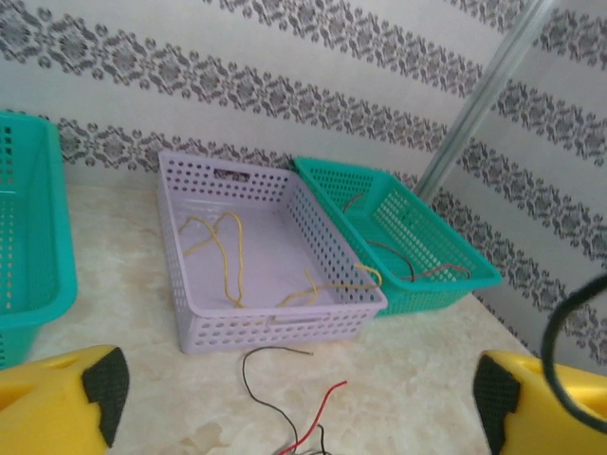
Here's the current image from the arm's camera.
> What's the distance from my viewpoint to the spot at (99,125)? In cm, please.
53.8
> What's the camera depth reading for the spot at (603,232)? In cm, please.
63.0
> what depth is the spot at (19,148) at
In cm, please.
48.2
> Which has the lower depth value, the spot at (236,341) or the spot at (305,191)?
spot at (236,341)
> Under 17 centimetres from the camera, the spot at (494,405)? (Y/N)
Y
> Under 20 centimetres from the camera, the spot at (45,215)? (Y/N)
N
